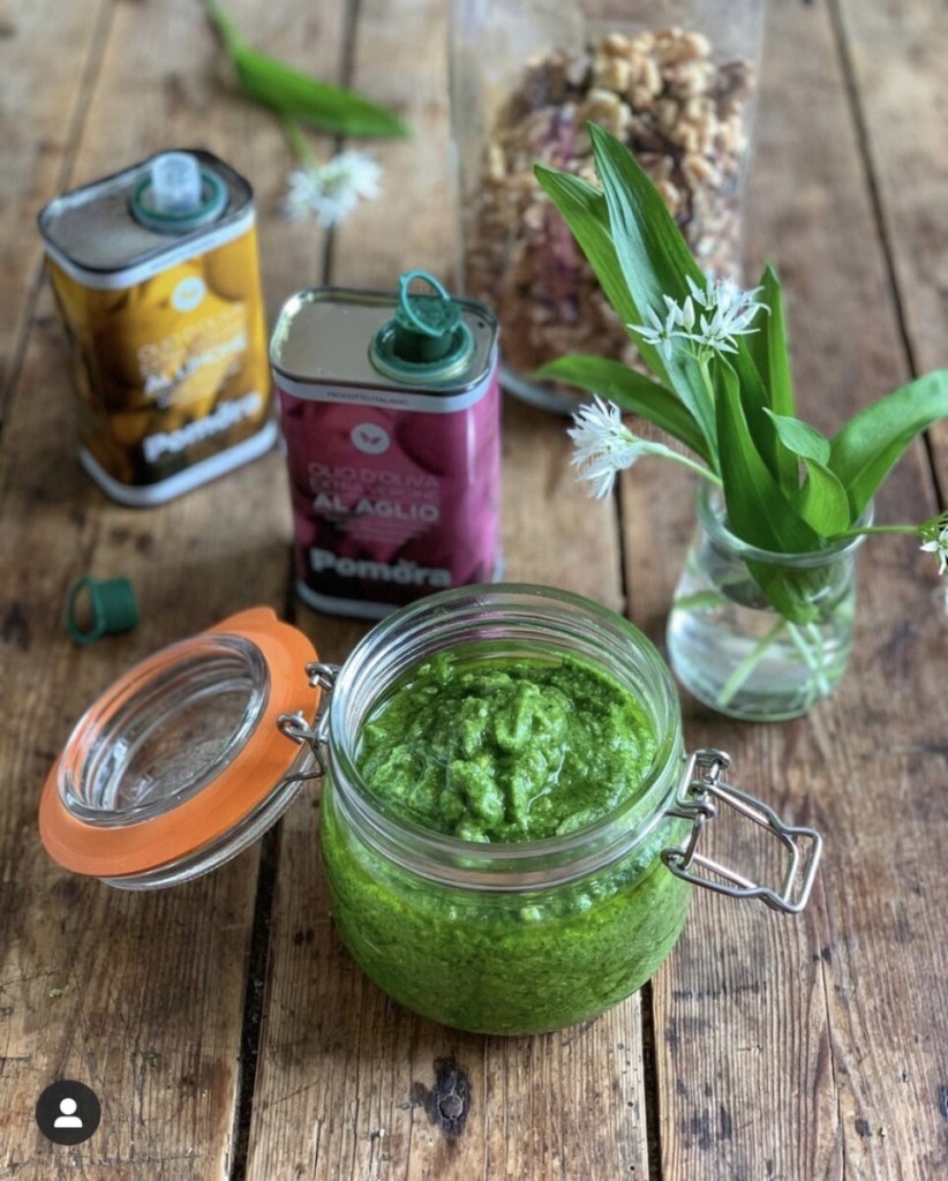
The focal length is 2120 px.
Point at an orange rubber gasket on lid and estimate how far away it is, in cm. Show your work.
Pixel: (211, 796)
Edge pixels: (77, 872), (315, 654)
Size in pixels = √((315 - 77)² + (872 - 654)²) = 323 px
True size ≈ 9.2 cm
Distance from the camera = focal length · true size / size in pixels = 2120 · 9.2 / 323 = 60.4 cm
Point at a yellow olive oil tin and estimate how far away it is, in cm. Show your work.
Pixel: (163, 325)
Edge pixels: (149, 158), (173, 495)
Size in pixels = √((173 - 149)² + (495 - 158)²) = 338 px
True size ≈ 11.6 cm
Distance from the camera = focal length · true size / size in pixels = 2120 · 11.6 / 338 = 72.8 cm
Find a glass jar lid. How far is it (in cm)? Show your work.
Pixel: (182, 756)
Edge pixels: (70, 867), (302, 636)
Size in pixels = √((302 - 70)² + (867 - 636)²) = 327 px
True size ≈ 9.8 cm
Distance from the camera = focal length · true size / size in pixels = 2120 · 9.8 / 327 = 63.5 cm
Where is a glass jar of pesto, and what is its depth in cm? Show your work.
Pixel: (429, 796)
Edge pixels: (75, 737), (818, 855)
Size in pixels = √((818 - 75)² + (855 - 737)²) = 752 px
True size ≈ 21.4 cm
Distance from the camera = focal length · true size / size in pixels = 2120 · 21.4 / 752 = 60.3 cm
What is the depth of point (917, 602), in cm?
73.9
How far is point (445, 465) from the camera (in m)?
0.679
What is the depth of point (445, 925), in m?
0.583
